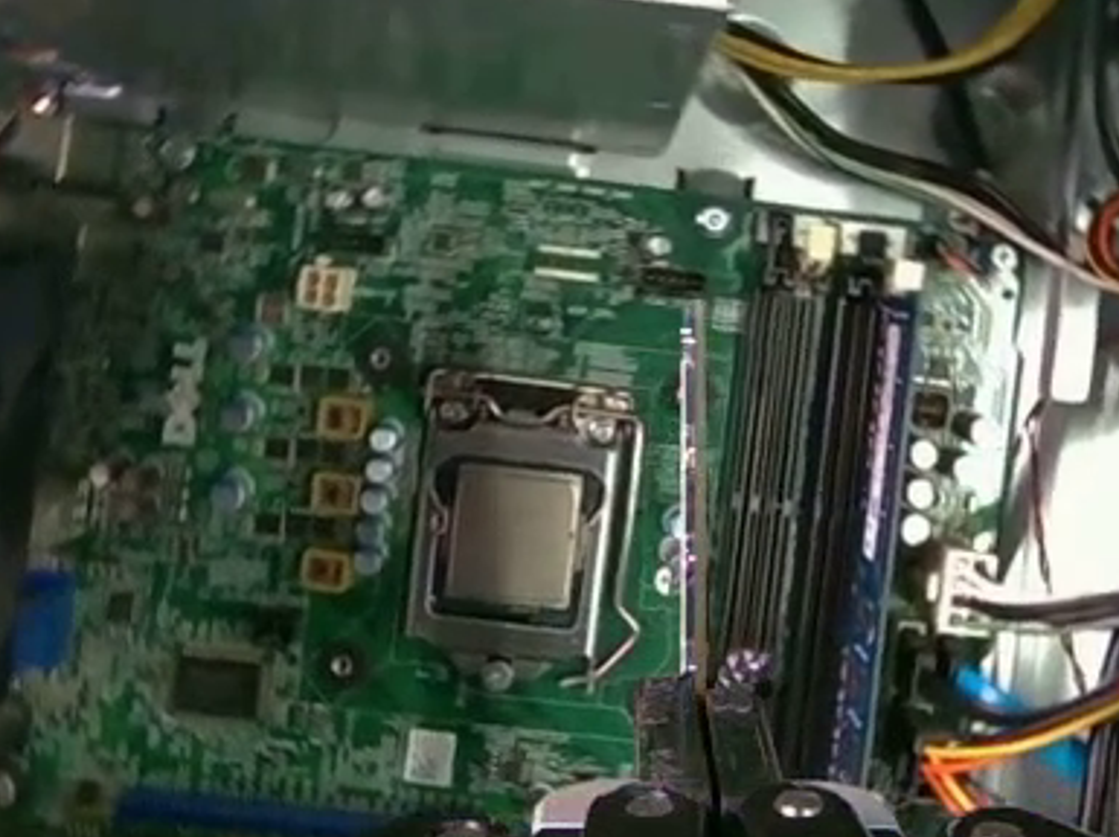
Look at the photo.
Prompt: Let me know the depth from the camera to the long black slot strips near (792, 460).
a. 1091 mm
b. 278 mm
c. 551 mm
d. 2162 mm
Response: b

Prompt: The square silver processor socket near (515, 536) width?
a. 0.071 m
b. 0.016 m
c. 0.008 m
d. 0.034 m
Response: d

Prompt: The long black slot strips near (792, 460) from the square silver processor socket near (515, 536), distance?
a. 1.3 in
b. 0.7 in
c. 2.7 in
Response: c

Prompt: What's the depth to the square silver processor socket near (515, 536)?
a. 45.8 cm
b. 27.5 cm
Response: b

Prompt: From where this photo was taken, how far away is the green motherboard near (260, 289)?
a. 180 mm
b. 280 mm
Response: b

